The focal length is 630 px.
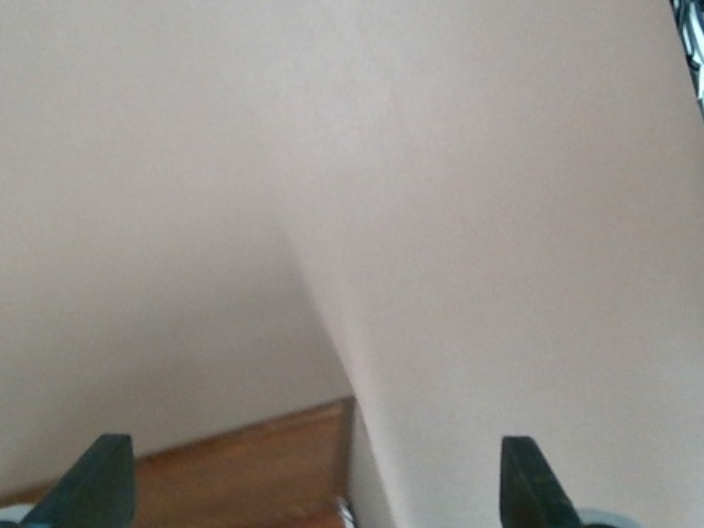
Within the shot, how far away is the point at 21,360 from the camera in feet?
1.794

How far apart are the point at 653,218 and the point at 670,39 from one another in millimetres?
156

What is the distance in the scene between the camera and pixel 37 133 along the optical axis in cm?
53.9

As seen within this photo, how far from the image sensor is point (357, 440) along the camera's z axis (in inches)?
18.10

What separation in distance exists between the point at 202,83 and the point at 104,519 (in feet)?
1.500

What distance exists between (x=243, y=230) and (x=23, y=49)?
0.821ft

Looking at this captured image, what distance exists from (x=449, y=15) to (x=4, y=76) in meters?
0.393

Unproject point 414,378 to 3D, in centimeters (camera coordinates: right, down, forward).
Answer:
(5.3, 9.7, 54.1)

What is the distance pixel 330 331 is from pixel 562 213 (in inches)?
8.80

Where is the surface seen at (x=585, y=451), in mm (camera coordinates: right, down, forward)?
(199, 160, 540)

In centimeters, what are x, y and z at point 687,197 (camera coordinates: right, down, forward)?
(28.8, -5.7, 53.2)

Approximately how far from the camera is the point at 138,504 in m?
0.422

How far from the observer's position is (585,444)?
0.540 metres

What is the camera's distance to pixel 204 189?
1.767 feet

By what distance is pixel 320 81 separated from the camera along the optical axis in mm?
533

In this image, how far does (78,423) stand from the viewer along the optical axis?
1.797 feet

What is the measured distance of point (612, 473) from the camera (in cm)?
54.0

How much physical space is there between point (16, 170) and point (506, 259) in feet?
1.415
